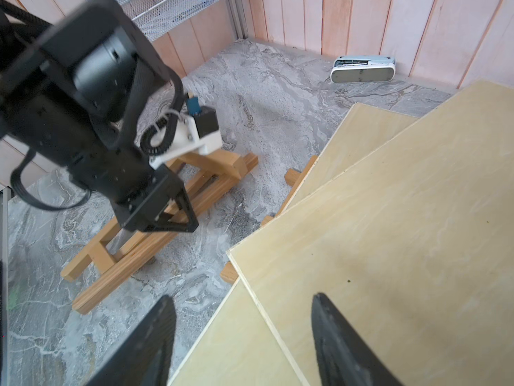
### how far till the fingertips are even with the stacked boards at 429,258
It's 86 millimeters.

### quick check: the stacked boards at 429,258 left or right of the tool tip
It's right for the stacked boards at 429,258.

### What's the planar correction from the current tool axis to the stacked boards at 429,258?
Move the gripper 156 millimeters to the right and 60 millimeters down.

